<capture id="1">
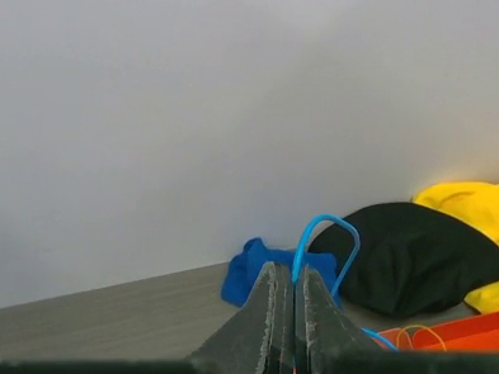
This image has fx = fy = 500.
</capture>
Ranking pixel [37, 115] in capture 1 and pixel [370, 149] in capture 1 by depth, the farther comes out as pixel [370, 149] in capture 1.
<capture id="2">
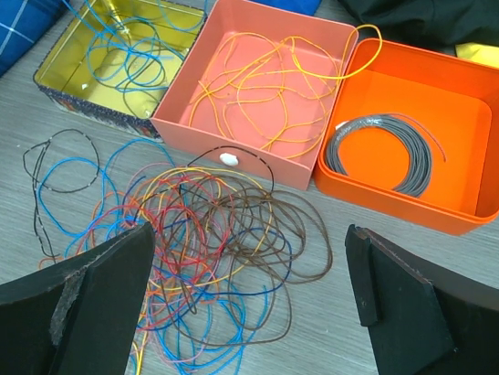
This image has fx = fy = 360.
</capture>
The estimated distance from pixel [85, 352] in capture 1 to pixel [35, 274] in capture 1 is 153 mm.
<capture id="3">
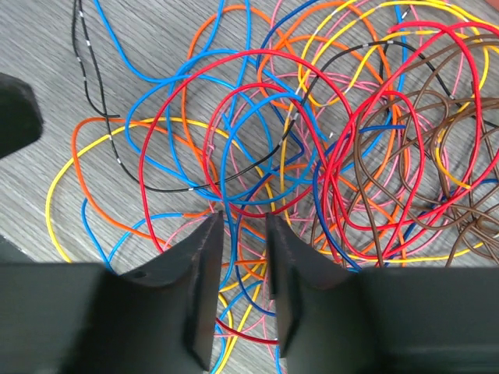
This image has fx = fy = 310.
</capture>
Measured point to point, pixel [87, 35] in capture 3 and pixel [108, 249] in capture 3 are 127 mm apart.
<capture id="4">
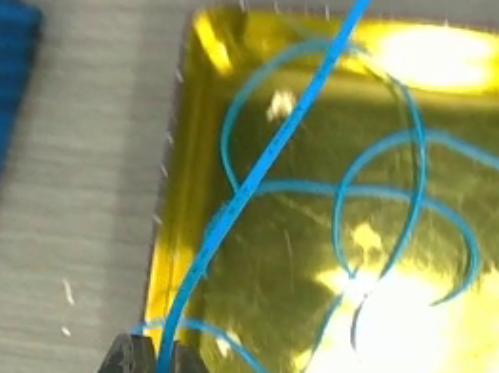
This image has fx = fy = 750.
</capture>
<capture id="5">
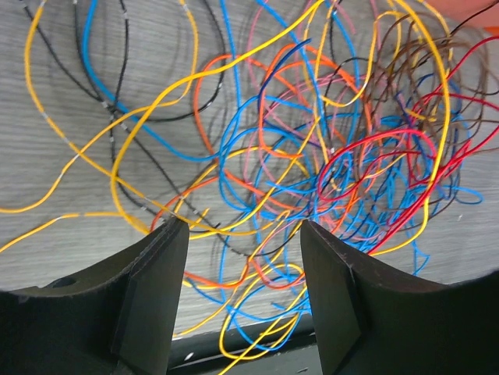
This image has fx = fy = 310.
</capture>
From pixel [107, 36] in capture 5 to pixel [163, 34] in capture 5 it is 28 mm.
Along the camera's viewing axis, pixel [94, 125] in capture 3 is 180 mm out.
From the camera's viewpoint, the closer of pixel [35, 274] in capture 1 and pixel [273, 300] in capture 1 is pixel [273, 300] in capture 1.
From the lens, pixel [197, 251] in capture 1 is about 846 mm away.
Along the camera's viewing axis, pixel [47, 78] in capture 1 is 615 mm out.
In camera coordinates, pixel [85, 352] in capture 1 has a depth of 774 mm.
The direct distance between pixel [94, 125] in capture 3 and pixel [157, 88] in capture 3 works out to 50 mm.
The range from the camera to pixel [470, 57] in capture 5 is 268 mm.
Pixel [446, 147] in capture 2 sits 419 mm from the camera.
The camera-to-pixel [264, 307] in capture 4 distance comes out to 314 mm.
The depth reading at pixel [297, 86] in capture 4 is 316 mm.
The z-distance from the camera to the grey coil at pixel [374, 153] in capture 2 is 423 mm.
